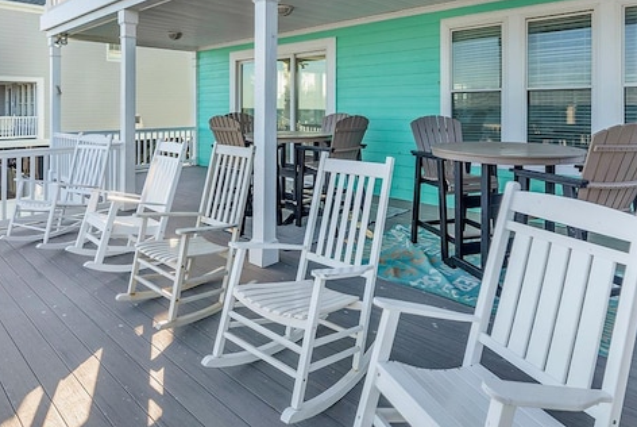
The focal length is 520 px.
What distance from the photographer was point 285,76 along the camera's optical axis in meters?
8.20

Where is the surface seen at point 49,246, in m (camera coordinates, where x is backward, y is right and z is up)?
(-4.56, -2.38, -0.29)

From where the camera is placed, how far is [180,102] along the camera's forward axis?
51.8ft

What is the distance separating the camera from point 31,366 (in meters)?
2.41

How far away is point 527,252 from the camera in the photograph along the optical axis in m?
1.77

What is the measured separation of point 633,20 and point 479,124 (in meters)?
1.70

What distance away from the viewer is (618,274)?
353 centimetres

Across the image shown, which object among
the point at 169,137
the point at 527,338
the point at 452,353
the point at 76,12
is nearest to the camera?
the point at 527,338

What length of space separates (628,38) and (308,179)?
135 inches

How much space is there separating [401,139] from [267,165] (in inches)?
122

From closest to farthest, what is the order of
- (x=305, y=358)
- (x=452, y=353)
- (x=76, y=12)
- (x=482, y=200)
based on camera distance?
(x=305, y=358), (x=452, y=353), (x=482, y=200), (x=76, y=12)

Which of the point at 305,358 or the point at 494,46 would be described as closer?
the point at 305,358

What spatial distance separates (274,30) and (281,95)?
14.3 feet

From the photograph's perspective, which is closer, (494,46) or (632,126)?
(632,126)

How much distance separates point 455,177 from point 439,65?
2784mm

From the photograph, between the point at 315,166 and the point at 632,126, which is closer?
the point at 632,126

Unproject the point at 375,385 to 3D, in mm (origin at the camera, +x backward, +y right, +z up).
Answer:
(-1661, 183, -551)

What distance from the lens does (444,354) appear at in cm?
263

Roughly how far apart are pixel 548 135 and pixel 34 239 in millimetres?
5197

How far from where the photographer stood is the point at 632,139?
2.93 m

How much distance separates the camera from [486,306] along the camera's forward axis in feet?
6.06

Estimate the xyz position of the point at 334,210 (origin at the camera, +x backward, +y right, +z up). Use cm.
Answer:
(-282, 8, 2)

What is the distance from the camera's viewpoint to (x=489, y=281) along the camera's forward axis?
1.86 m
